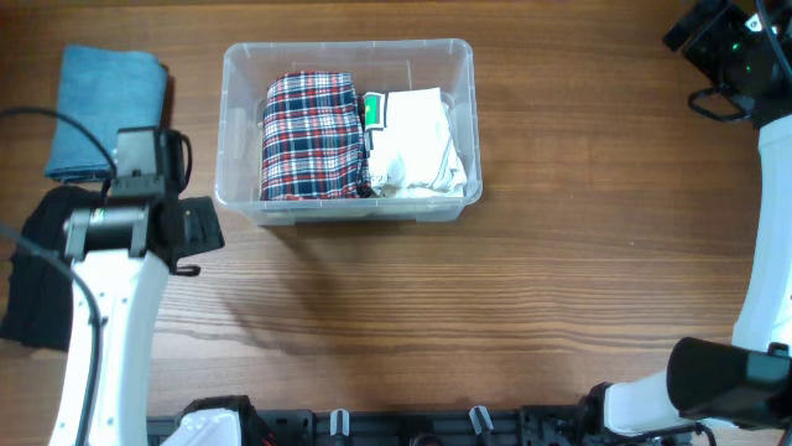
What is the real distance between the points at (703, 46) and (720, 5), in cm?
4.7
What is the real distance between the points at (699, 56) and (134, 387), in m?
0.62
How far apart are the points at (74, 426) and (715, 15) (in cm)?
68.6
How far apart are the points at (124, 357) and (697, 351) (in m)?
0.45
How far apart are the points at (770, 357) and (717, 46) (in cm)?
34.1
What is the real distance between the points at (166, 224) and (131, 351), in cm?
11.0
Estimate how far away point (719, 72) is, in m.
0.57
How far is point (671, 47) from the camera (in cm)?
61.4
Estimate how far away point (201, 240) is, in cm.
66.3
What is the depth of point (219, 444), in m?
0.62
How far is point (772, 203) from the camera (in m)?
0.43
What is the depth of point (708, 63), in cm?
58.8
